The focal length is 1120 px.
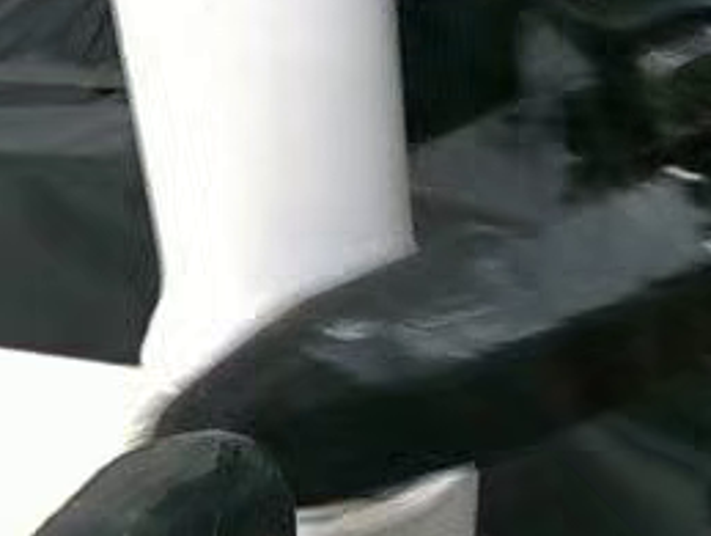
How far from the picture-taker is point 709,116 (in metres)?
0.133

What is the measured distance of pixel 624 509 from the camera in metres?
0.203

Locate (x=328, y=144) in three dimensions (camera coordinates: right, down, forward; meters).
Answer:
(-0.003, -0.016, 0.149)

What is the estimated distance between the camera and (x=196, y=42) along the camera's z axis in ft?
0.473

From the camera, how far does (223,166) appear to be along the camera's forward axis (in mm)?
149

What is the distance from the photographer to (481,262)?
0.108 metres

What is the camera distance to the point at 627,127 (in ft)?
0.456

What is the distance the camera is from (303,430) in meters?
0.106

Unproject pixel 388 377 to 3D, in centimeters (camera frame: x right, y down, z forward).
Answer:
(0.3, 1.0, 10.2)

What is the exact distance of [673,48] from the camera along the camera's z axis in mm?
131

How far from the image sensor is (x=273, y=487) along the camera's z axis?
0.103 meters

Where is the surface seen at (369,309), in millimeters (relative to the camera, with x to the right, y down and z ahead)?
(1, 4, 106)
